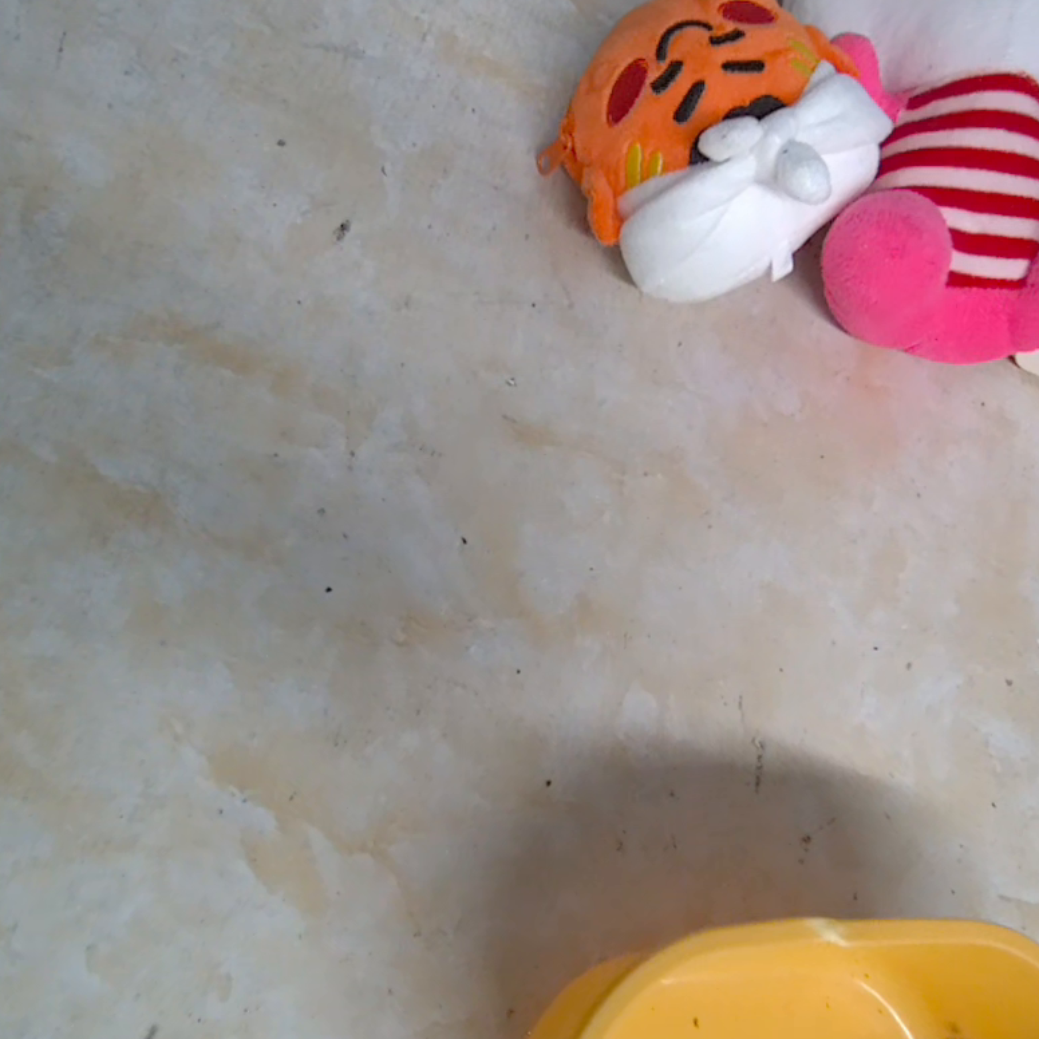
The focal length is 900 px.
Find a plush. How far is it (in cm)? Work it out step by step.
Position in the image: (722, 133)
Endpoints: (610, 35), (820, 227)
Size in the image = sqrt((820 - 610)^2 + (227 - 35)^2) = 285 px
True size ≈ 9.4 cm
Depth = focal length * true size / size in the image = 900 * 9.4 / 285 = 29.7 cm
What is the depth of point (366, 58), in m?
0.320
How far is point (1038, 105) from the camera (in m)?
0.314
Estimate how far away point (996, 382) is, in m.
0.374
